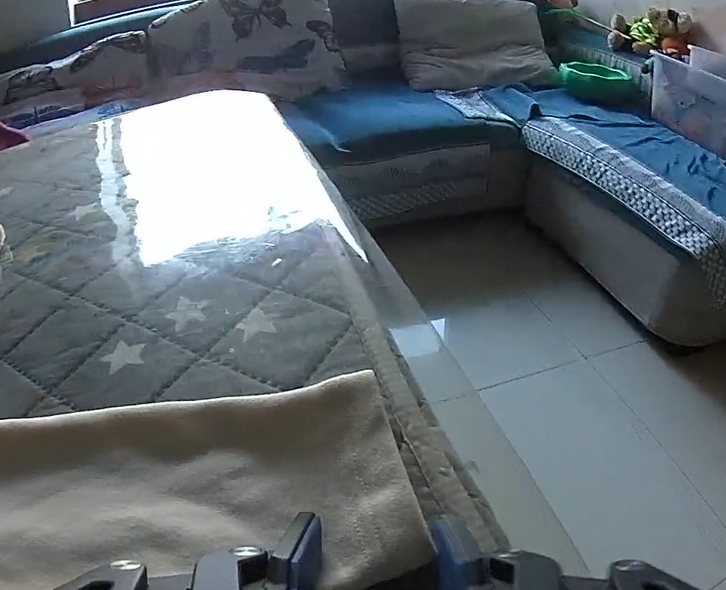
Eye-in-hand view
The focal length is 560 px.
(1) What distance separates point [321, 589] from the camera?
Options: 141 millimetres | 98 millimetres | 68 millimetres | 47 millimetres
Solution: 141 millimetres
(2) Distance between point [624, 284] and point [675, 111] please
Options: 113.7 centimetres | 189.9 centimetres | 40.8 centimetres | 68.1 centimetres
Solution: 68.1 centimetres
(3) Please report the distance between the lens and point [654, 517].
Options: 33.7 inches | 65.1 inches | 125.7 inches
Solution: 33.7 inches
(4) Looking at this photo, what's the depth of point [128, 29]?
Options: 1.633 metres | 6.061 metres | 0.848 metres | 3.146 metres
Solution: 1.633 metres
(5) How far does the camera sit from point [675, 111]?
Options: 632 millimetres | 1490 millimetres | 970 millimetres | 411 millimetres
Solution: 1490 millimetres
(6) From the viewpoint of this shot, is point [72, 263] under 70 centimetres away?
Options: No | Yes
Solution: Yes
